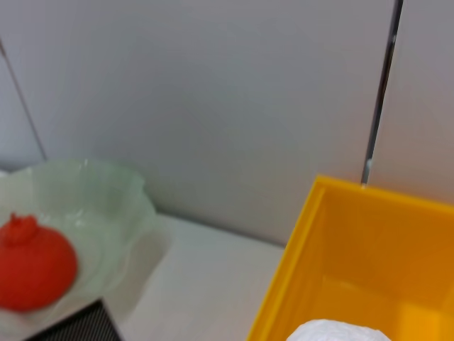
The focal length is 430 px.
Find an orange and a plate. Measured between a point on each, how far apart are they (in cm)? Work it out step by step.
Orange: pixel (32, 263), depth ≈ 39.5 cm
Plate: pixel (106, 205), depth ≈ 49.7 cm
Difference across the image ≈ 5.7 cm
Depth difference = 49.7 − 39.5 = 10.2 cm
Straight-line distance = √(difference across the image² + depth difference²) = √(5.7² + 10.2²) = 11.7 cm
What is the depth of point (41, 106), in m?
0.50
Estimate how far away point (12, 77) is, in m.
0.49
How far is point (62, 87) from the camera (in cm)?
47.1
